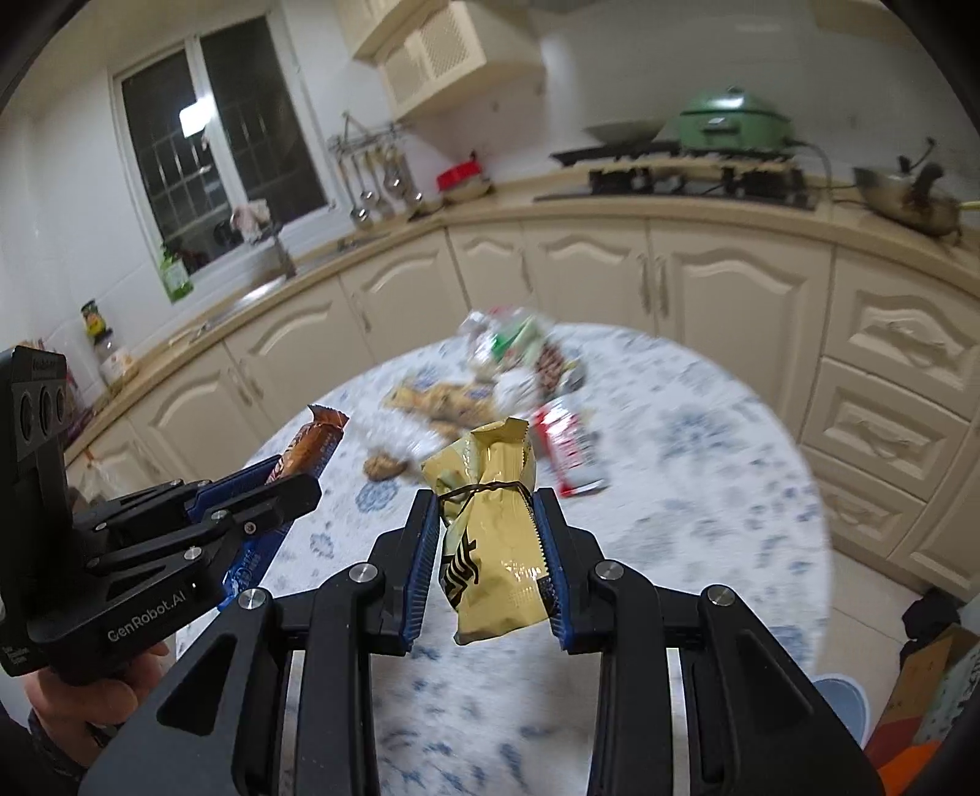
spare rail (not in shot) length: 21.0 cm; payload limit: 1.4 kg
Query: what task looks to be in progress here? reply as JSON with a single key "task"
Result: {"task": "picking up snack packets and wrappers from a table with grippers"}
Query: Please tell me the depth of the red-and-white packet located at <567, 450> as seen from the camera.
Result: From the viewpoint of this photo, the red-and-white packet located at <567, 450> is 26.7 cm away.
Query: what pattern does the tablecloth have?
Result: It has a blue floral pattern on a white background.
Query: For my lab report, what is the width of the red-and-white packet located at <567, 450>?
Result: The real-world width of the red-and-white packet located at <567, 450> is close to 3.7 cm.
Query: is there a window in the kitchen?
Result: Yes, on the left.
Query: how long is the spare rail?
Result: The spare rail is 21.0 cm long.
